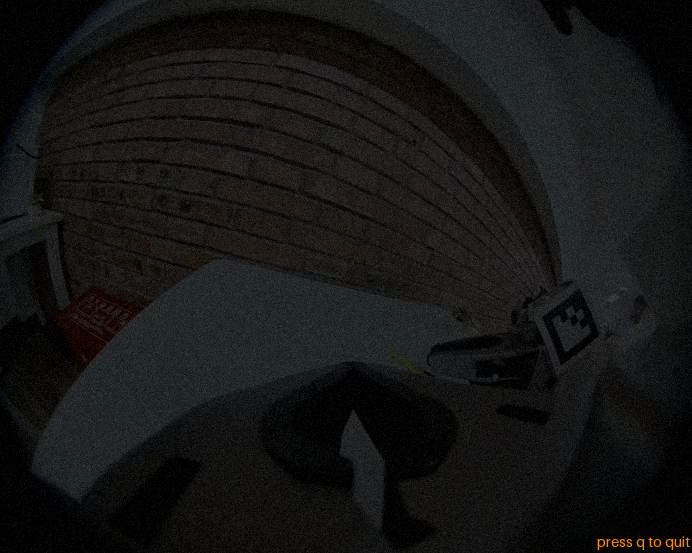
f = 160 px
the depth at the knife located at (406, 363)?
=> 0.217 m
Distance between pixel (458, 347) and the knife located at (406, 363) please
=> 0.079 m
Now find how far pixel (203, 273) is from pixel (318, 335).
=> 0.238 m
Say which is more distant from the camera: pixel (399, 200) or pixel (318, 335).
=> pixel (399, 200)
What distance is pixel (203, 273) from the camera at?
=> 0.241 m
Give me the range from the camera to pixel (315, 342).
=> 0.208 m
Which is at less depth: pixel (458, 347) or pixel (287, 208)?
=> pixel (458, 347)
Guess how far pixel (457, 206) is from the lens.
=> 0.438 m
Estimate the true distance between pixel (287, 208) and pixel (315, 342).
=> 0.283 m
